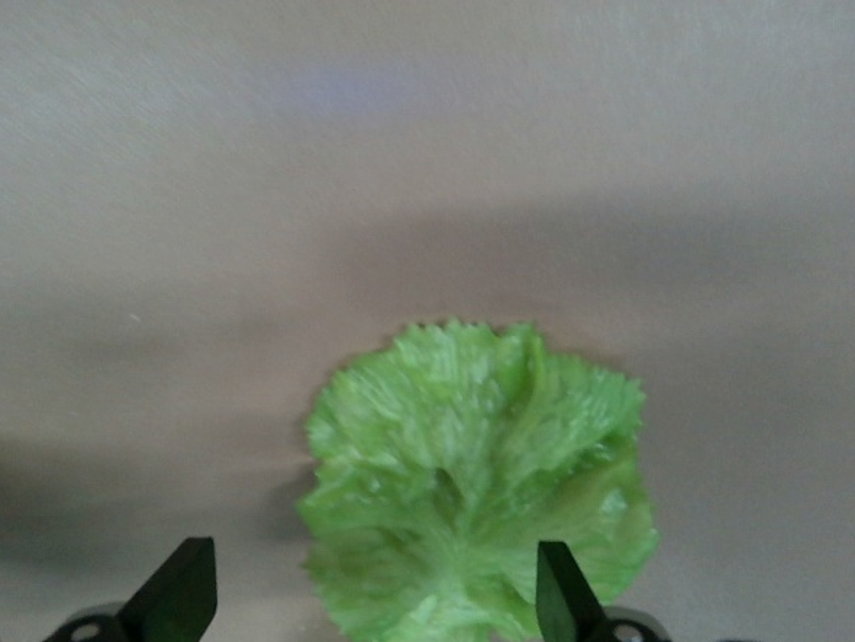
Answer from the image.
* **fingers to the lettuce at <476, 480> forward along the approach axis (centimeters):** 2
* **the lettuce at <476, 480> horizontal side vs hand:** right
